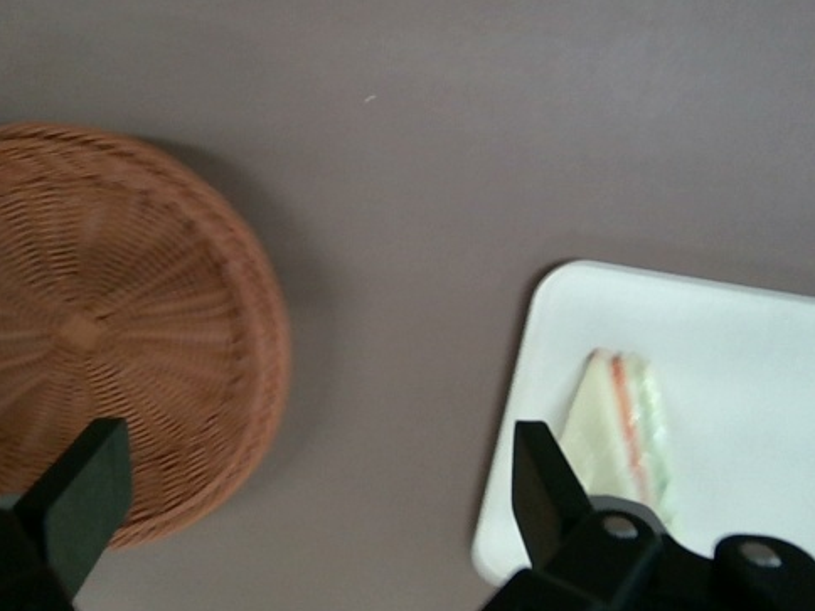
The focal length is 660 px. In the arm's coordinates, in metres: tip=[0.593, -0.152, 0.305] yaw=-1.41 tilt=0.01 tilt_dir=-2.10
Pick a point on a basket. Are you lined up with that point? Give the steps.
Basket: at (42, 280)
Where the gripper would land: (350, 217)
Gap right in the image ≈ -0.214 m
Gap up in the image ≈ -0.038 m
Image right, in the arm's axes = (cos(yaw), sin(yaw)) = (cos(-1.41), sin(-1.41)) = (0.160, -0.987)
Image up, in the arm's axes = (-sin(yaw), cos(yaw)) = (0.987, 0.160)
Move = gap right · image right + gap up · image up = -0.214 · (0.160, -0.987) + (-0.038) · (0.987, 0.160) = (-0.072, 0.205) m
Target = tip + move = (0.593, -0.152) + (-0.072, 0.205) = (0.521, 0.053) m
Distance to move = √((-0.072)² + 0.205²) = 0.217 m
Lined up (within 0.02 m)? 0.217 ≥ 0.02, so no
